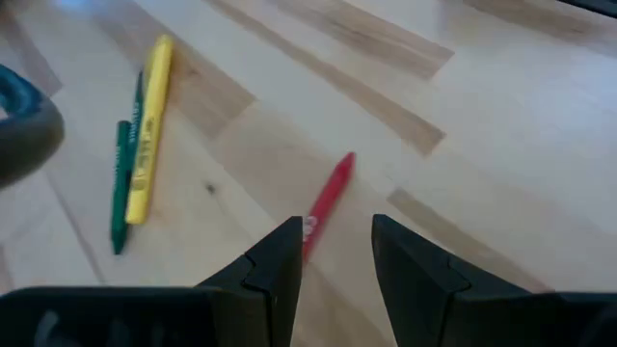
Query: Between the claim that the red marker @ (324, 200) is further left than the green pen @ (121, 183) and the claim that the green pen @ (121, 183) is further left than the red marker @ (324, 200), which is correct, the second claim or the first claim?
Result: the second claim
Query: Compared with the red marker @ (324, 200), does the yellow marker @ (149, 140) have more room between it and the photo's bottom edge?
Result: yes
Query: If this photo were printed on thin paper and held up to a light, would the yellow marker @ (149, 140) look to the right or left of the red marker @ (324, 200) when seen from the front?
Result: left
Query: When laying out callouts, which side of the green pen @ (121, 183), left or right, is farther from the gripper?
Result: left
